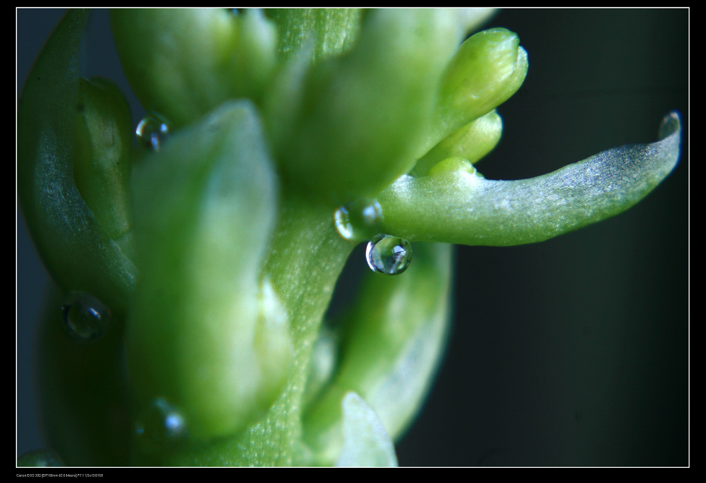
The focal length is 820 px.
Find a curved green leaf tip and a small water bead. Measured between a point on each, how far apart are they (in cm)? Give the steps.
Curved green leaf tip: at (528, 199), depth ≈ 2.8 cm
Small water bead: at (159, 425), depth ≈ 2.5 cm
Difference across the image ≈ 1.4 cm
Depth difference = 2.8 - 2.5 = 0.3 cm
Distance = √(difference across the image² + depth difference²) = √(1.4² + 0.3²) = 1.4 cm
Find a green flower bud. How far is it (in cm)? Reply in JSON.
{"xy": [209, 278], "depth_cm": 2.4}
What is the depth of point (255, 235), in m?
0.024
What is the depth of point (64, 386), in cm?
3.1
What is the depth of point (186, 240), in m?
0.024
